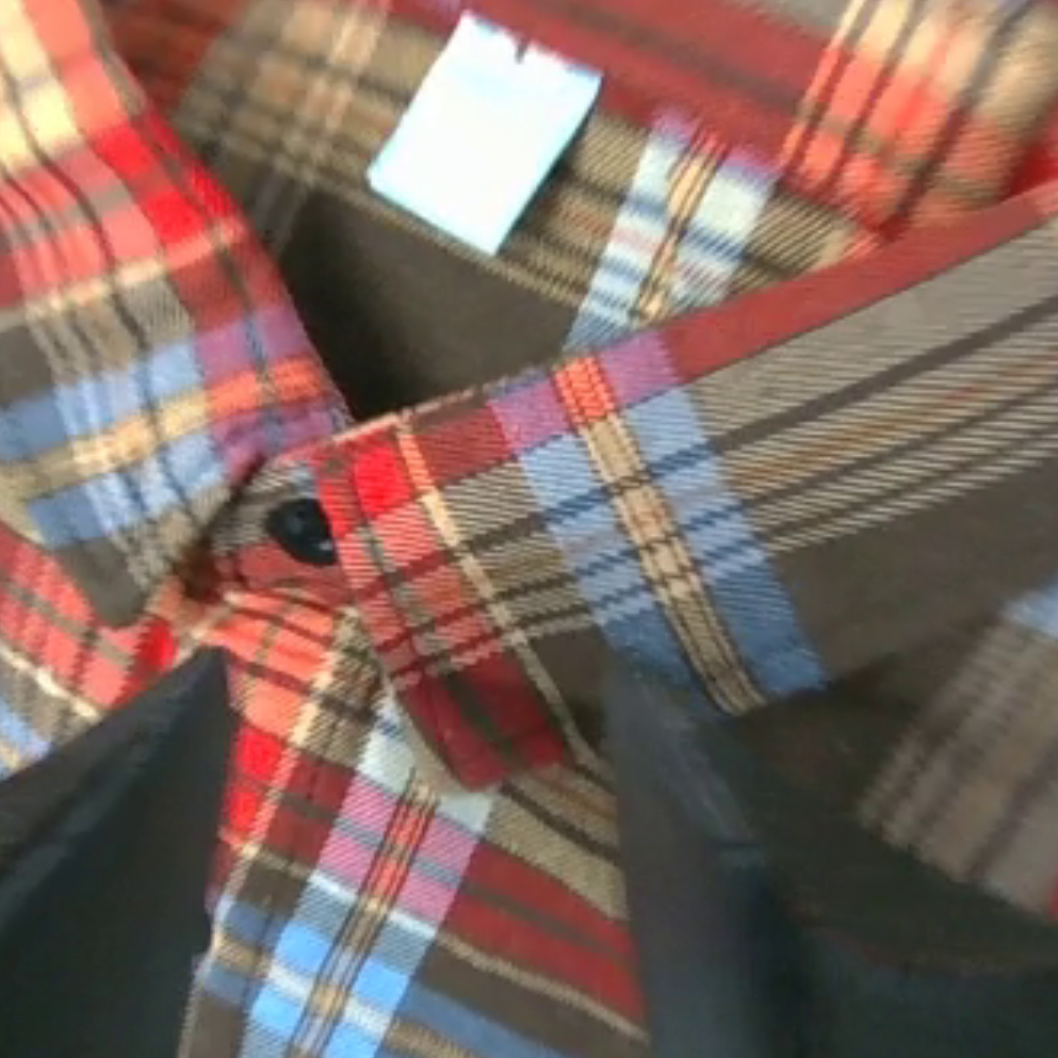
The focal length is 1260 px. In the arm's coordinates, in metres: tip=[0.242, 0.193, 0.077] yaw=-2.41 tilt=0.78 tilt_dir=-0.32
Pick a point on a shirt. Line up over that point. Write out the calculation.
Shirt: at (871, 401)
Where the gripper would land: (455, 661)
Error right in the image ≈ 0.047 m
Error up in the image ≈ 0.036 m
Image right, in the arm's axes = (cos(yaw), sin(yaw)) = (cos(-2.41), sin(-2.41)) = (-0.744, -0.668)
Image up, in the arm's axes = (-sin(yaw), cos(yaw)) = (0.668, -0.744)
Move = error right × image right + error up × image up = 0.047 × (-0.744, -0.668) + 0.036 × (0.668, -0.744) = (-0.011, -0.058) m
Goal = tip + move = (0.242, 0.193) + (-0.011, -0.058) = (0.231, 0.135) m
Length of the move = √((-0.011)² + (-0.058)²) = 0.059 m
Lined up already (within 0.02 m)? 0.059 ≥ 0.02, so no
